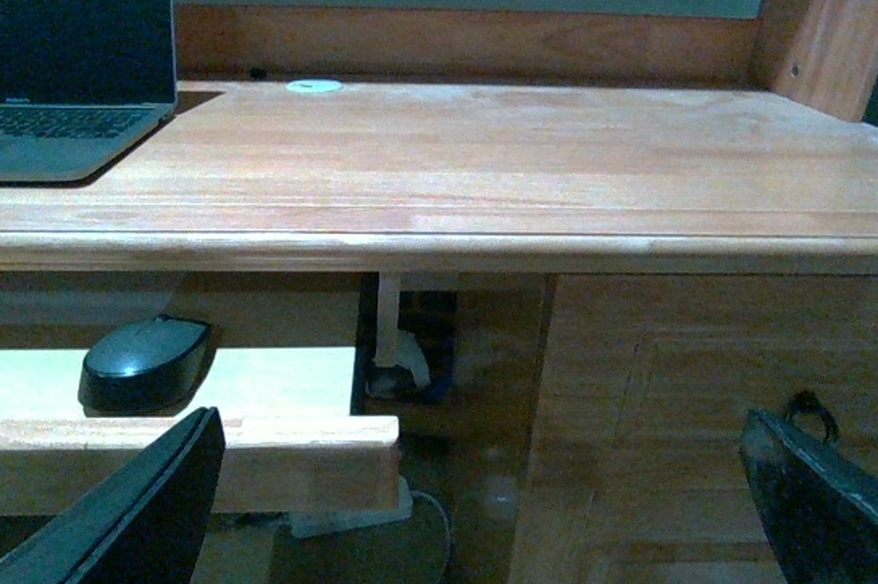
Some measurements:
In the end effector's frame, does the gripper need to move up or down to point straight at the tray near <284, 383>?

Down

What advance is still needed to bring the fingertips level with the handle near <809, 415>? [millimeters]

267 mm

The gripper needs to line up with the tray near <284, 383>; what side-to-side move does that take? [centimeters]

Left 8.4 cm

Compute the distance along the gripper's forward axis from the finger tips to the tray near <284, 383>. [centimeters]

21.4 cm

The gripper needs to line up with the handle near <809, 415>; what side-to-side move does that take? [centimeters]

Right 26.8 cm

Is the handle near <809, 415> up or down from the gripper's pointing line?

Down

